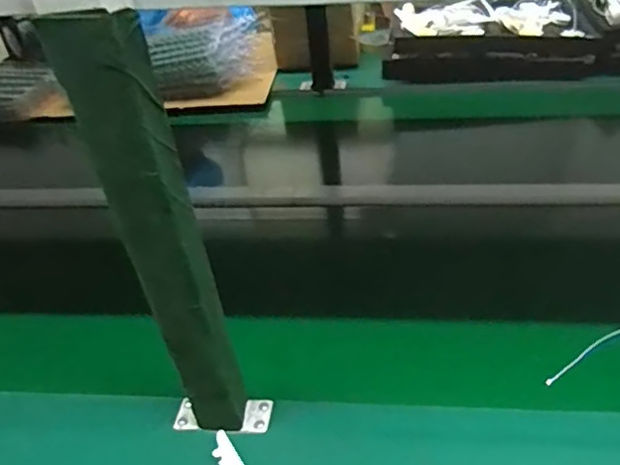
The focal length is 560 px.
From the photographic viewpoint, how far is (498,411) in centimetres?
54.0

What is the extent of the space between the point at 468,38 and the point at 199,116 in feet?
2.004

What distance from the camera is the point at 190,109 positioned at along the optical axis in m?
1.299

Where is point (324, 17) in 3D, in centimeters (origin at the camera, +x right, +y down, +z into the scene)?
(3.5, -43.3, 120.4)

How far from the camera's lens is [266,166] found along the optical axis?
5.066ft

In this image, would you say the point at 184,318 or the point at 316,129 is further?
the point at 316,129

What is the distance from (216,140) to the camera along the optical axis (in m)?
1.406

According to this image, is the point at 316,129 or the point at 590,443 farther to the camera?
the point at 316,129

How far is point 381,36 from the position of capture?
4.709ft

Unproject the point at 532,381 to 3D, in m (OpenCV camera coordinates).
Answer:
(0.248, 0.165, 0.588)

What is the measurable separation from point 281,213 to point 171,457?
96.8 centimetres

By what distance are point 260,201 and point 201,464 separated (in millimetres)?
500

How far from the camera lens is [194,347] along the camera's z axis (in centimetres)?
48.8

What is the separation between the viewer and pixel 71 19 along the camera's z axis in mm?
340

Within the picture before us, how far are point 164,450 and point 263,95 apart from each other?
37.11 inches

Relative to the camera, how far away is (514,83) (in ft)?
4.227

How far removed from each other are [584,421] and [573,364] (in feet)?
0.323

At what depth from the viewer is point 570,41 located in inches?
47.51

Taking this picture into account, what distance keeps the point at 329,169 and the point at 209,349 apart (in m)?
1.056

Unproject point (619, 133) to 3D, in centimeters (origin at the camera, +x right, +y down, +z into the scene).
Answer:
(73.7, -23.2, 131.4)
